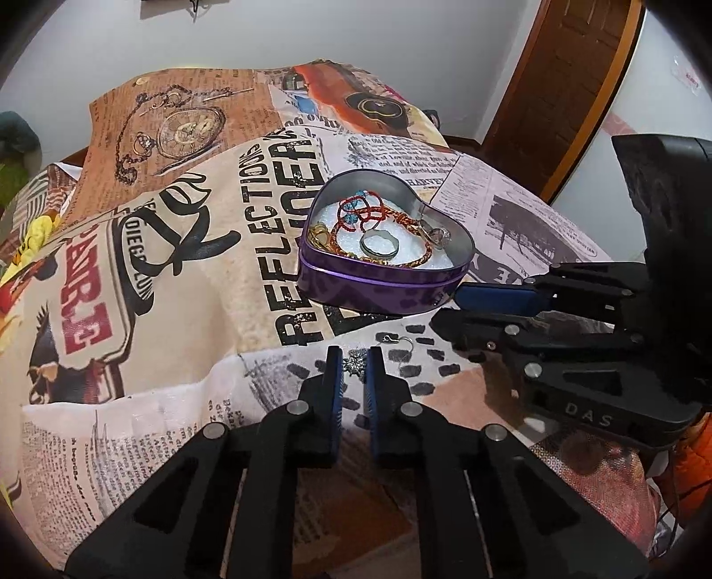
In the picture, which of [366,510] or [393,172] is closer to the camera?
[366,510]

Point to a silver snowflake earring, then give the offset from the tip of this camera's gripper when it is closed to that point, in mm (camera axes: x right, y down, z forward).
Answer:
(356, 363), offset (0, -1, -12)

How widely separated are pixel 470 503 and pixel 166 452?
116mm

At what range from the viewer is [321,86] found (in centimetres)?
53.7

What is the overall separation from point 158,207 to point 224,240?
96 millimetres

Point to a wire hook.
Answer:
(398,340)

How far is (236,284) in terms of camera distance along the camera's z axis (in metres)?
0.129

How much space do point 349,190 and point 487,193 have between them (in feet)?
0.543

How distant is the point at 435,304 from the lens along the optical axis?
0.490ft

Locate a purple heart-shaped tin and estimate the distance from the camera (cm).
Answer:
[378, 294], 13.4 cm

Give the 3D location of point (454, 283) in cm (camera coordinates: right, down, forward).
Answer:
(5.3, -0.2, 14.2)

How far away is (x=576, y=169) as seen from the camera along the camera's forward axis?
0.794 meters

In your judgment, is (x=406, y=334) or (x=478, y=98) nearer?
(x=406, y=334)

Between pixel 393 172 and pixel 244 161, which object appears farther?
pixel 393 172

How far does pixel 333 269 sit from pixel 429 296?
0.053 m

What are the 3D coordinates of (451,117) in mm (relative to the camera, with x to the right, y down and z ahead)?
(687, -1227, 1628)

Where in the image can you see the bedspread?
(178, 250)

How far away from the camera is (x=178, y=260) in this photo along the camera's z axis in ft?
0.442

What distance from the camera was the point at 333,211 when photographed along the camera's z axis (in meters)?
0.158

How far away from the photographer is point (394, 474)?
3.27 inches

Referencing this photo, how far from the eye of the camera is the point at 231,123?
355 millimetres

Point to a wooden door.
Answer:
(565, 80)
